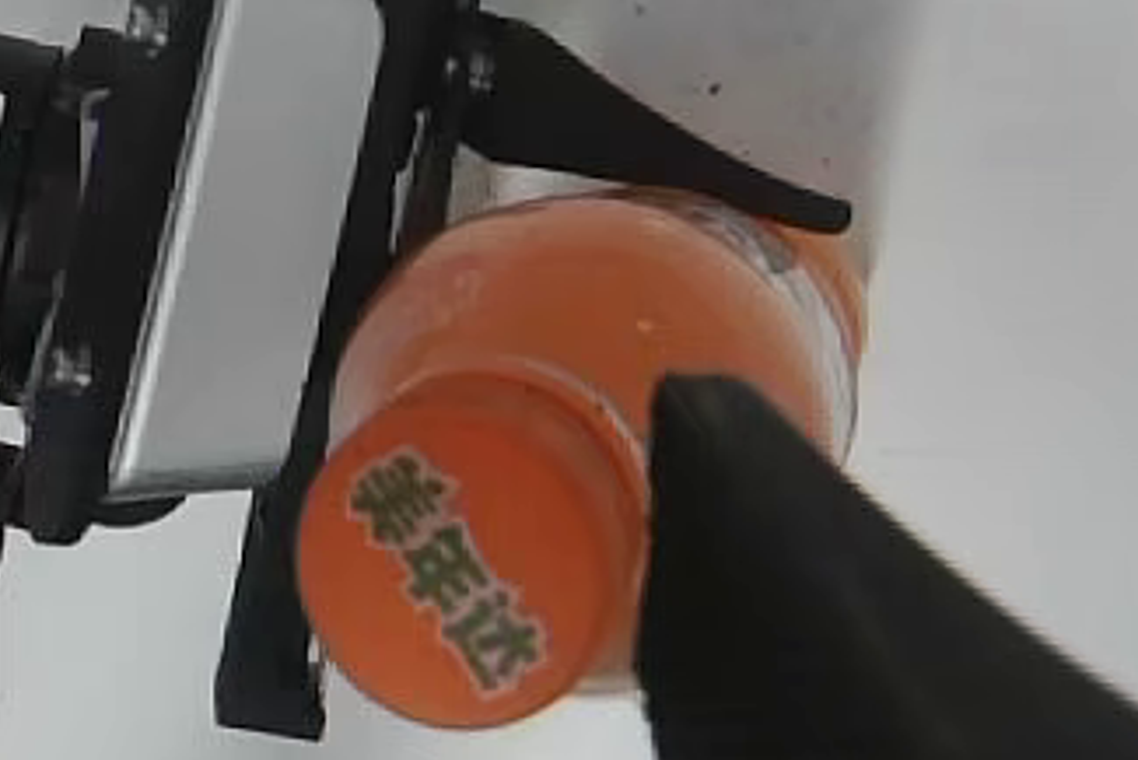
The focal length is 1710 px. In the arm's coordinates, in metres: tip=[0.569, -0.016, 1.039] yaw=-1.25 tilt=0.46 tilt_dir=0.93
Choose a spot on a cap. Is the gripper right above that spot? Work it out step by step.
Cap: pixel (470, 558)
Where the gripper would land: (416, 415)
Offset right in the picture ≈ 0.005 m
Offset up in the picture ≈ -0.012 m
Picture right, in the arm's axes = (cos(yaw), sin(yaw)) = (cos(-1.25), sin(-1.25)) = (0.315, -0.949)
Picture up, in the arm's axes = (-sin(yaw), cos(yaw)) = (0.949, 0.315)
Move = offset right × picture right + offset up × picture up = 0.005 × (0.315, -0.949) + (-0.012) × (0.949, 0.315) = (-0.010, -0.009) m
Target = tip + move = (0.569, -0.016) + (-0.010, -0.009) = (0.559, -0.025) m
Length of the move = √((-0.010)² + (-0.009)²) = 0.013 m
Lined up (within 0.02 m)? 0.013 < 0.02, so yes
